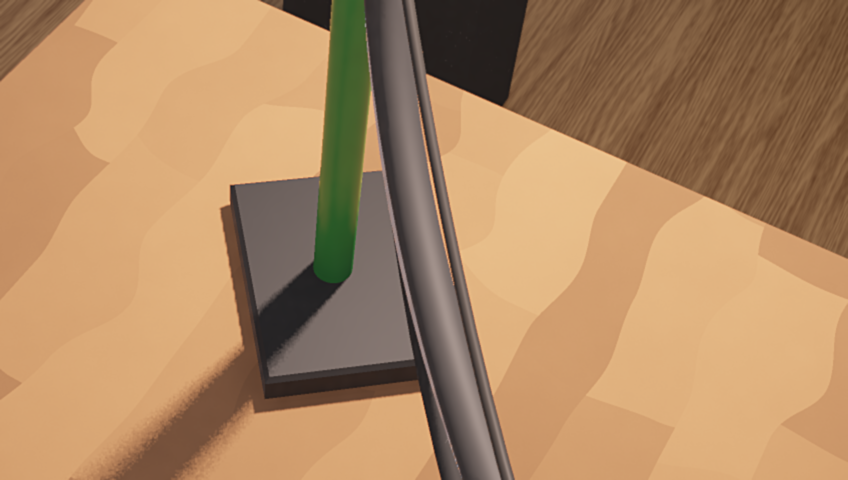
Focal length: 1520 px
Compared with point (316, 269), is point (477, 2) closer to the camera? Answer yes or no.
No.
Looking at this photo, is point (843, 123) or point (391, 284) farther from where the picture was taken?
Point (843, 123).
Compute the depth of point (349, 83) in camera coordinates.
0.55 m.
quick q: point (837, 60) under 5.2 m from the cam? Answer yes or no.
Yes.
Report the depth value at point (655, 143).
2.01 m.
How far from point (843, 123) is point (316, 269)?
1.57 m.
